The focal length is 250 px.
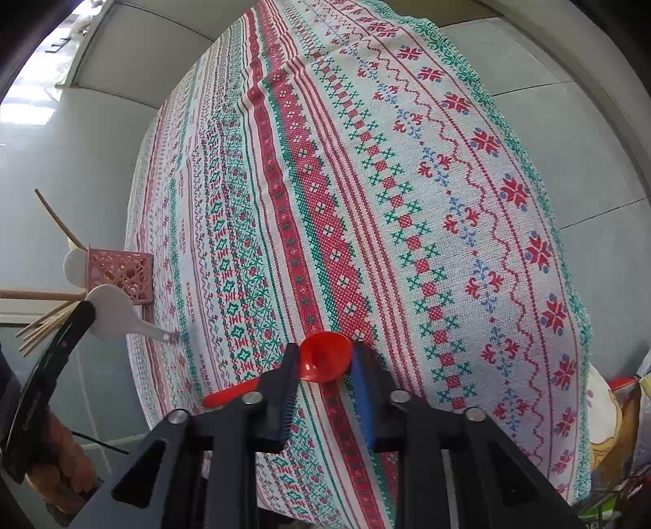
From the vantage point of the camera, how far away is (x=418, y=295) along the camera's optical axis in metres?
0.111

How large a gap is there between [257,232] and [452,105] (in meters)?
0.148

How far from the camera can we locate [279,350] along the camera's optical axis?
0.156 m

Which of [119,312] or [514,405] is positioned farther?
[119,312]

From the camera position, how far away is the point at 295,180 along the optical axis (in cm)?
15.1

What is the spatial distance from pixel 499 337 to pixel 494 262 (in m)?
0.033

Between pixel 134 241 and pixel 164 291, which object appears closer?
pixel 164 291

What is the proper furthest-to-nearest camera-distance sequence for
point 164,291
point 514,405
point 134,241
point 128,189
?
point 128,189
point 134,241
point 164,291
point 514,405

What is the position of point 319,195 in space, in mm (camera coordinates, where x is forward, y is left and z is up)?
(140, 4, 53)

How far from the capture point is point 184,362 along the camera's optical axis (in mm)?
232

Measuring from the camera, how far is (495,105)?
0.293ft

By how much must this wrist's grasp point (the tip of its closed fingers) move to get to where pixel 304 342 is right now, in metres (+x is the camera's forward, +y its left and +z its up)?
(0.007, 0.014, 0.005)

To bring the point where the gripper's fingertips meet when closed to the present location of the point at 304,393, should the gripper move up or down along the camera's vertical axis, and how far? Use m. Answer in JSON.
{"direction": "down", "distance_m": 0.030}

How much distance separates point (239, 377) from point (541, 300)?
20.2cm

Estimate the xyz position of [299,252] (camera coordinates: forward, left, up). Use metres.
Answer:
(0.149, 0.017, 0.020)

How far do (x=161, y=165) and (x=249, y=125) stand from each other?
264mm

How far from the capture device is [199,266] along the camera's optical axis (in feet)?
0.692

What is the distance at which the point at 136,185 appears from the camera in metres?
0.418

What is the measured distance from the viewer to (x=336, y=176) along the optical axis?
135mm

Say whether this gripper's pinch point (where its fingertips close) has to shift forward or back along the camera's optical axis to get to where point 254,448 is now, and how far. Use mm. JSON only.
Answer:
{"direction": "back", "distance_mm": 65}

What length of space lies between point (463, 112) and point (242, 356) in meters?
0.215

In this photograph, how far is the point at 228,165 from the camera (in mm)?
193

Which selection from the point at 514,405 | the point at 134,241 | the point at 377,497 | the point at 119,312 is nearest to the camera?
the point at 514,405

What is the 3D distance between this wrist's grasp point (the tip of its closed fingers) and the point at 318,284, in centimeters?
3.9

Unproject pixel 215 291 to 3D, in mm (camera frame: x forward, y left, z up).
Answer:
(195, 94, -5)

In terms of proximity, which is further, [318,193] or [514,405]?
[318,193]

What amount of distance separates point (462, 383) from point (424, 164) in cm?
10.7
